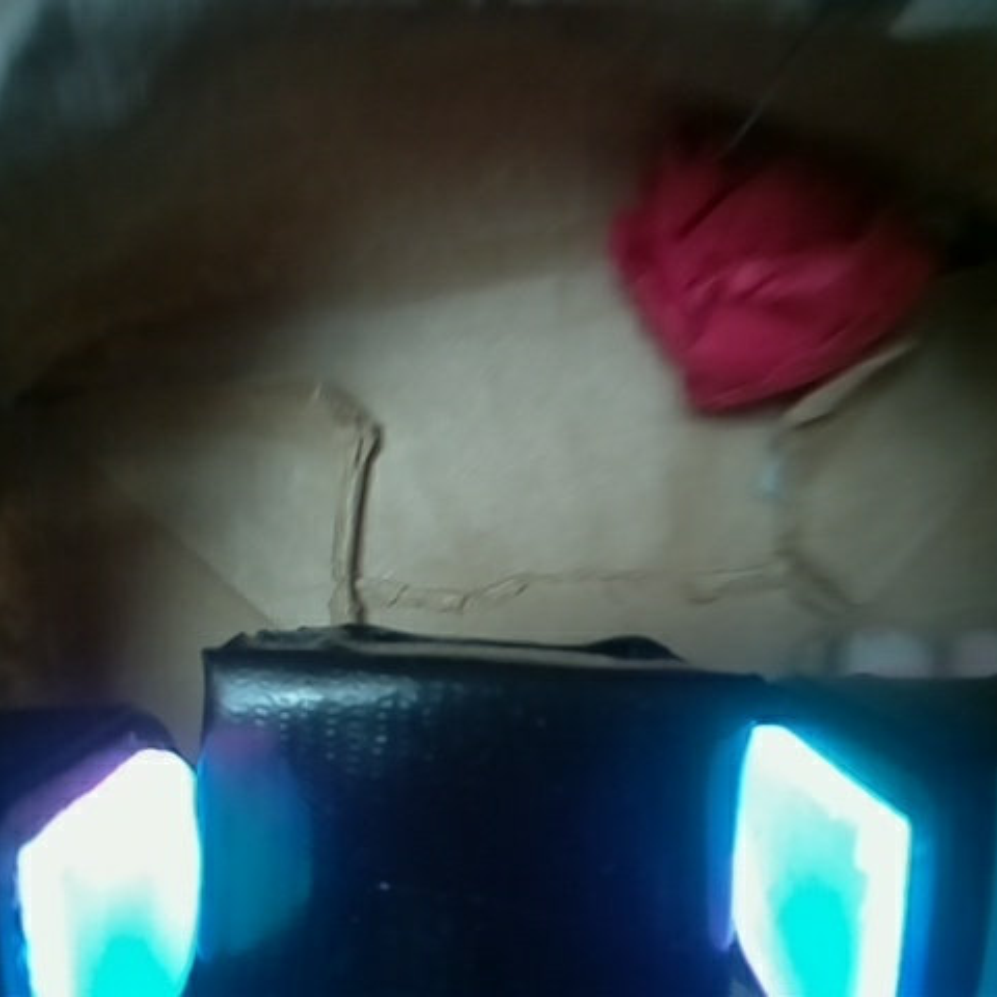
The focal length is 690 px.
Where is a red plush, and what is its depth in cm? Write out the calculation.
Location: (763, 279)
Endpoints: (701, 141), (836, 371)
Span in the image = √((836 - 701)² + (371 - 141)²) = 267 px
Actual span ≈ 5.1 cm
Distance from the camera = focal length × actual span / span in the image = 690 × 5.1 / 267 = 13.2 cm
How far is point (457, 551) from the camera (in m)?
0.172
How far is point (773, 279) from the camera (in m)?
0.119
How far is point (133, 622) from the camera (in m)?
0.188
